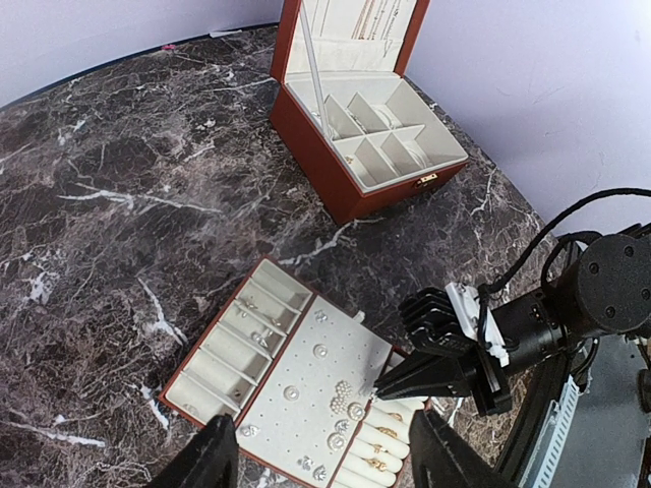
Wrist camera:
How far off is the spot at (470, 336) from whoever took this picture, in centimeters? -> 18.2 cm
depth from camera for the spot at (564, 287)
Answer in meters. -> 0.186 m
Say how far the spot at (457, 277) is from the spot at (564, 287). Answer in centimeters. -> 24.3 cm
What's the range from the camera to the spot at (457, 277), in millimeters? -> 428 mm
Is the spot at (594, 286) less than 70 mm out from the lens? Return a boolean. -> false
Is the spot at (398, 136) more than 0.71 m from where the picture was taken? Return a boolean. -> false
